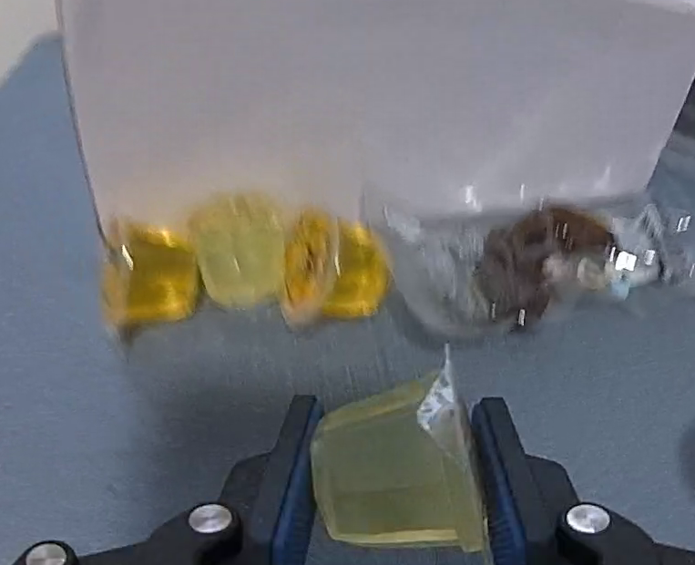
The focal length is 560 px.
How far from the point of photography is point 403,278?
227mm

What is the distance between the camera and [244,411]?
0.181 metres

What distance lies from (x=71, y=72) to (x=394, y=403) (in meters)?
0.146

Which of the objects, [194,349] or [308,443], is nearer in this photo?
[308,443]

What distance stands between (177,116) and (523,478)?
0.158 metres

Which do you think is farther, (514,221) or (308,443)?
(514,221)

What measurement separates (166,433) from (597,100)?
226mm

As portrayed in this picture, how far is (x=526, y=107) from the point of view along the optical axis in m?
0.222

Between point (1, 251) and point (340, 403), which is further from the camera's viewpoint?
point (1, 251)

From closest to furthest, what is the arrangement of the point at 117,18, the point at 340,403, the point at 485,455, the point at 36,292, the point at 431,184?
the point at 485,455 → the point at 117,18 → the point at 340,403 → the point at 36,292 → the point at 431,184

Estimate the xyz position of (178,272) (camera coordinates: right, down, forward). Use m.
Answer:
(-0.062, -0.004, 0.198)

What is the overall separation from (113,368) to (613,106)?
0.243 meters

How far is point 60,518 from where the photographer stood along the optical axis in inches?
5.79

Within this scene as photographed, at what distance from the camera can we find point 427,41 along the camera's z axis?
0.187 m

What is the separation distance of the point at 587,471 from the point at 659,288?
0.112 m

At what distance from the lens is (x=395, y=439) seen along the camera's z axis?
3.90 inches

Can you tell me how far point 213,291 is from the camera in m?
0.202

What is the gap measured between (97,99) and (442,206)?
0.155 m

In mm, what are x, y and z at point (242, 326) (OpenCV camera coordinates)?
(-39, 16, 205)

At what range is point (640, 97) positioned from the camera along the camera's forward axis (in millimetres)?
235

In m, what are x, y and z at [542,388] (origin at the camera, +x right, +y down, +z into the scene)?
(0.071, 0.040, 0.195)

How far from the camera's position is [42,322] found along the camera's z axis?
7.79 inches

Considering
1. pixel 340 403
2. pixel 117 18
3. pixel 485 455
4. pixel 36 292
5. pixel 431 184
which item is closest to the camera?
pixel 485 455
